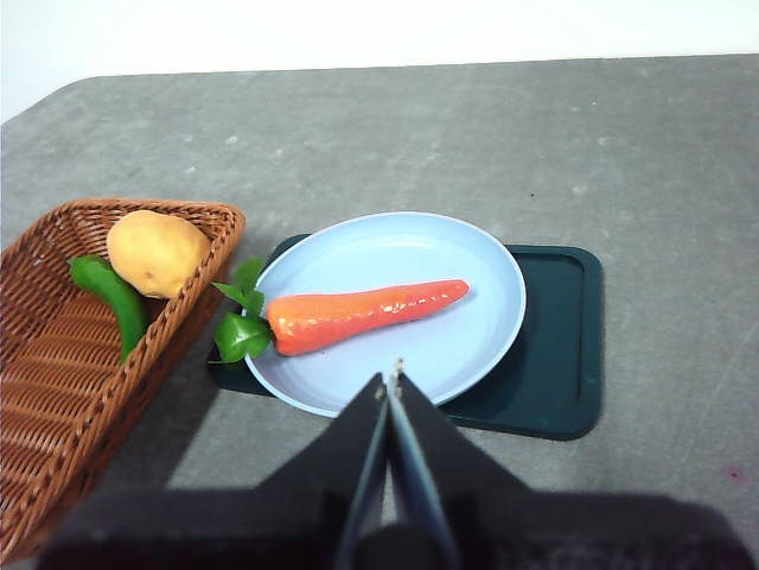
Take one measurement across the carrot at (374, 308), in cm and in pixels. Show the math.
Physical size ≈ 13.8 cm
Endpoints: (271, 329), (470, 289)
Size in pixels = √((470 - 271)² + (329 - 289)²) = 203 px
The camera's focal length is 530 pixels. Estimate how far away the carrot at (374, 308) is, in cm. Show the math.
Depth = focal length × physical size / size in pixels = 530 × 13.8 / 203 = 36.0 cm
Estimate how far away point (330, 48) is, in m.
0.746
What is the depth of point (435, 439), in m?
0.094
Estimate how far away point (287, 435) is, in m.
0.340
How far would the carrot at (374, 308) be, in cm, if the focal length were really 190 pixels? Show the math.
Depth = focal length × physical size / size in pixels = 190 × 13.8 / 203 = 12.9 cm
